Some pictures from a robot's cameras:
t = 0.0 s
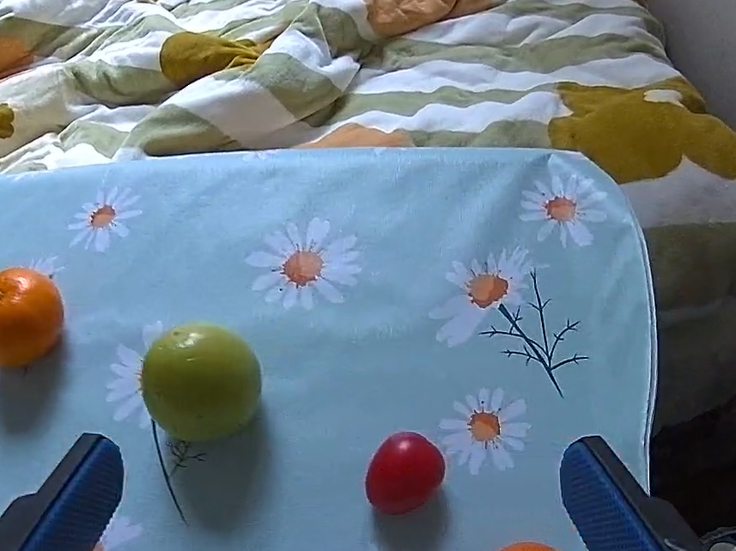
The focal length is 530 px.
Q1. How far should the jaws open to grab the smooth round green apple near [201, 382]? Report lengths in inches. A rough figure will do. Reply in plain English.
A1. The smooth round green apple near [201, 382]: about 2 in.

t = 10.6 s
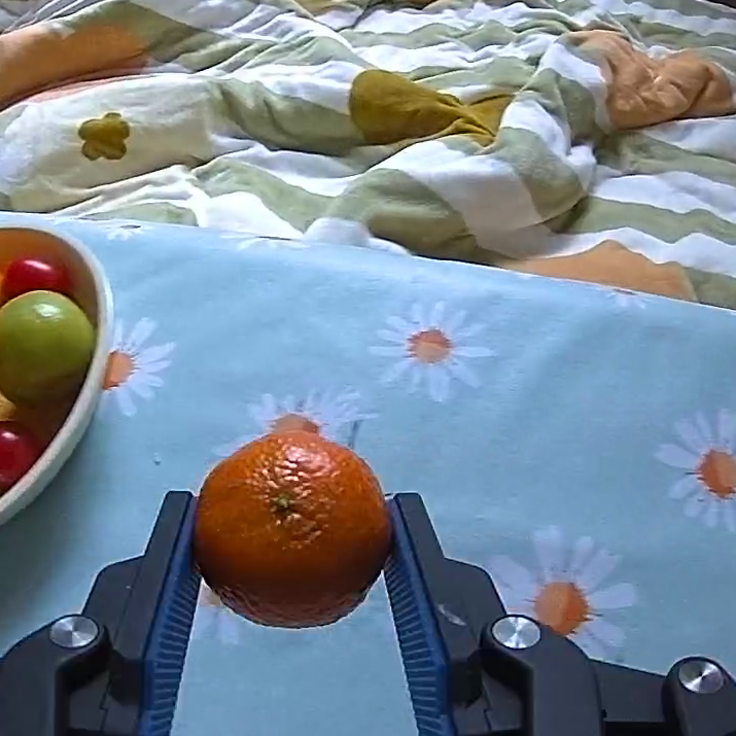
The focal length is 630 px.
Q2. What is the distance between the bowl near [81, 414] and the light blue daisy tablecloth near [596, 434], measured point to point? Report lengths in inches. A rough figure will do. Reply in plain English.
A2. Approximately 9 in.

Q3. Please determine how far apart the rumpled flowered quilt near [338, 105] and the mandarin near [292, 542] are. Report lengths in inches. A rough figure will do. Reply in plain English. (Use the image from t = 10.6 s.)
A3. About 25 in, straight-line.

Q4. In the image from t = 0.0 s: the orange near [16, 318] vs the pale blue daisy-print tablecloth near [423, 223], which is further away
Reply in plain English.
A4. The pale blue daisy-print tablecloth is deeper.

